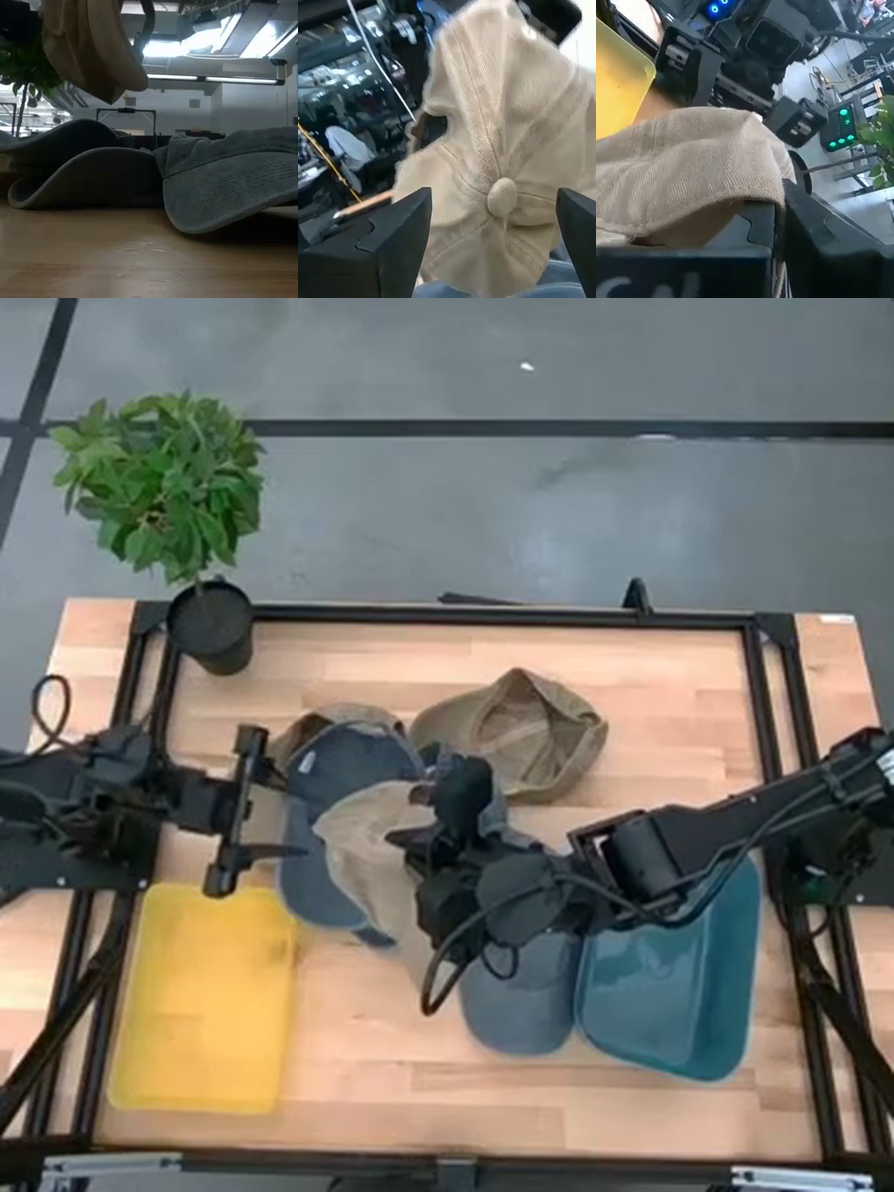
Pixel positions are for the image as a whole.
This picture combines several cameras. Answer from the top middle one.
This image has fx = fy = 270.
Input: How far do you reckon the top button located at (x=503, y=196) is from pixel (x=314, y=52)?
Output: 4.02 meters
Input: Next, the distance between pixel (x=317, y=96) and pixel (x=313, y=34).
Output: 0.76 meters
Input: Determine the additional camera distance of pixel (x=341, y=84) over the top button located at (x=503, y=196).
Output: 3.55 meters
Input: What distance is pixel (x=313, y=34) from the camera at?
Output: 3.50 meters
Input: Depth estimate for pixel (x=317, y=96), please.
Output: 3.63 meters
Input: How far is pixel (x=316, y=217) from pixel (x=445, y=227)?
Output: 3.59 meters
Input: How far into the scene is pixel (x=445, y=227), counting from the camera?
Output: 0.13 meters
